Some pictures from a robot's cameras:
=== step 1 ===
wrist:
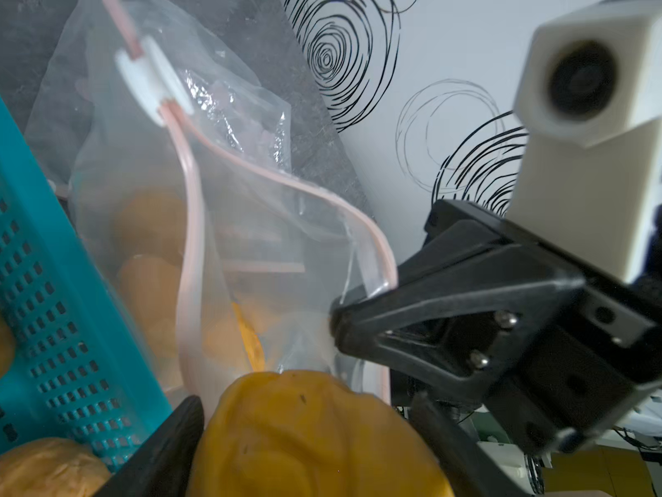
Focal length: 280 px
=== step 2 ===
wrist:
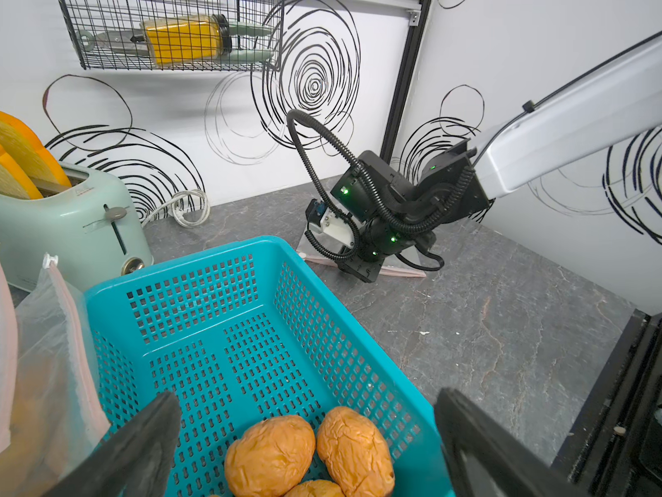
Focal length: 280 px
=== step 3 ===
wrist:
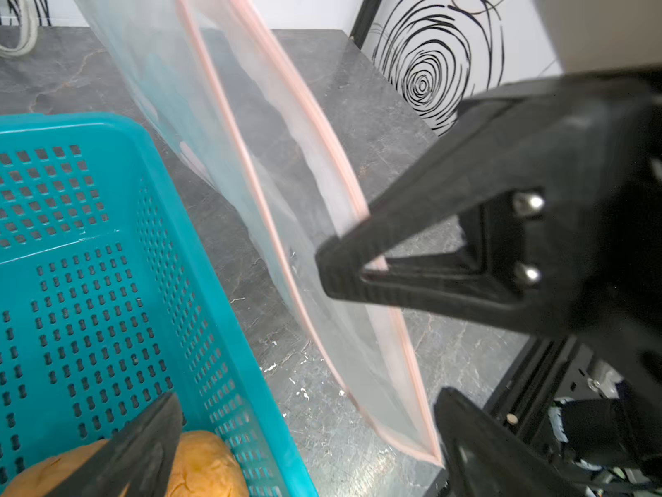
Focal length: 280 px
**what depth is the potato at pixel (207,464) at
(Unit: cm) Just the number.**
17.1

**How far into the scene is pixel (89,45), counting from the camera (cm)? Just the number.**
36.4

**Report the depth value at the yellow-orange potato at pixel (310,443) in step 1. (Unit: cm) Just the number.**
7.4

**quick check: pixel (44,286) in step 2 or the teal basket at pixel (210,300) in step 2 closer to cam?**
pixel (44,286) in step 2

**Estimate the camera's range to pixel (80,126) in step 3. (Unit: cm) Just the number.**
19.5

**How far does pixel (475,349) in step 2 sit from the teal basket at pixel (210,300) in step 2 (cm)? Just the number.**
40.5

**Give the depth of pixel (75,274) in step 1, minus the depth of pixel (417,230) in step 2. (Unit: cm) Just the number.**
-22.5

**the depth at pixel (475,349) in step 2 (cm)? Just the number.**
44.9

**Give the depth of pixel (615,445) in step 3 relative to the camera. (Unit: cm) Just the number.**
31.8

